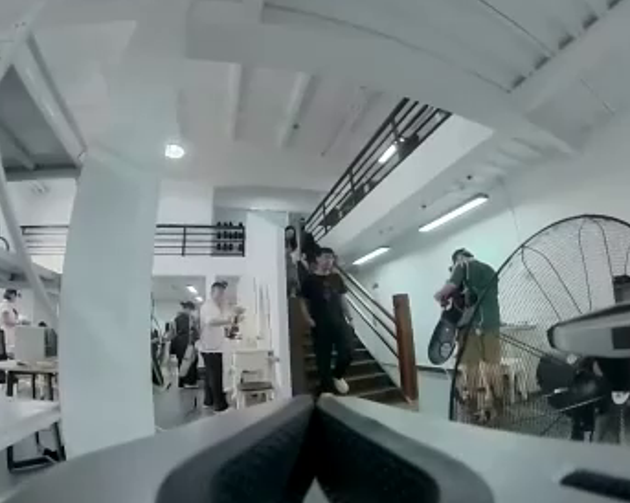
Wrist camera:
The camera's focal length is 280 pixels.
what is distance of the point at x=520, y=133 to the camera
Approximately 2.12 metres.
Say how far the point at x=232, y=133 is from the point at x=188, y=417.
About 6.78 metres.
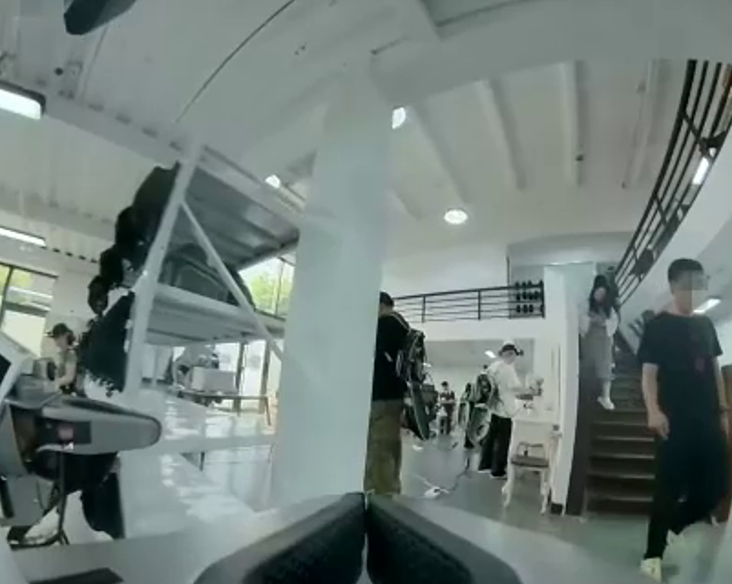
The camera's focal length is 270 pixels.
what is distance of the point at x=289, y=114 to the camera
Approximately 1.50 metres.
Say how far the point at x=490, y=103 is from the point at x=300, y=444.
About 6.10 metres.
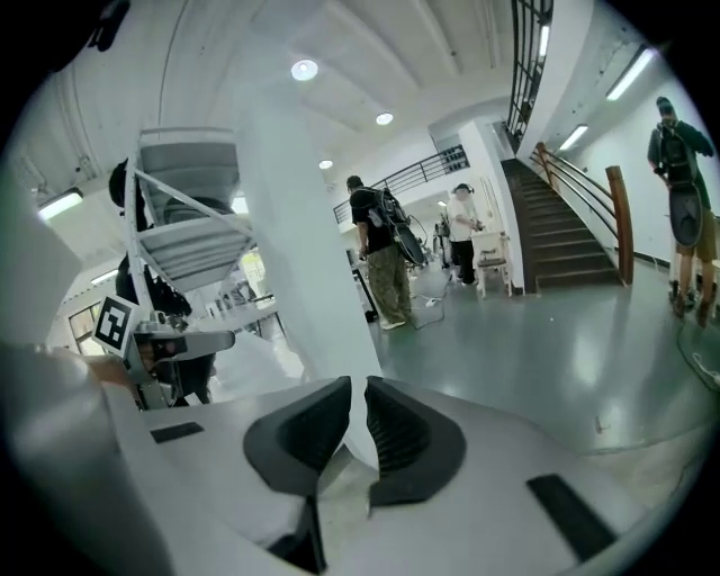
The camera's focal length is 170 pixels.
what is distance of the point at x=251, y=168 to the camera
Approximately 0.48 metres.
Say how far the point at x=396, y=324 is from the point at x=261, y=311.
About 1.49 metres.
